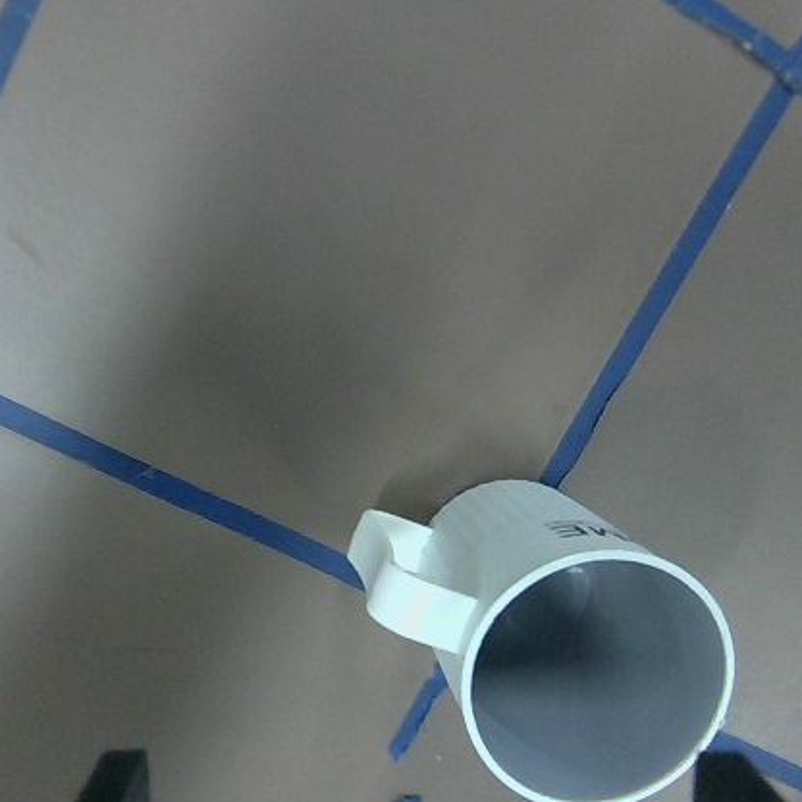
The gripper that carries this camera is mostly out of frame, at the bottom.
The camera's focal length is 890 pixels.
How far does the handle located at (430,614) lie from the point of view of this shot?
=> 26 centimeters.
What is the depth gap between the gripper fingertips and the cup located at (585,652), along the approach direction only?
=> 17 centimeters.
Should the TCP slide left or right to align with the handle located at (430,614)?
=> Right.
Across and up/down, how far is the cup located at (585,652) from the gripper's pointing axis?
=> Right by 8 centimeters, down by 4 centimeters.
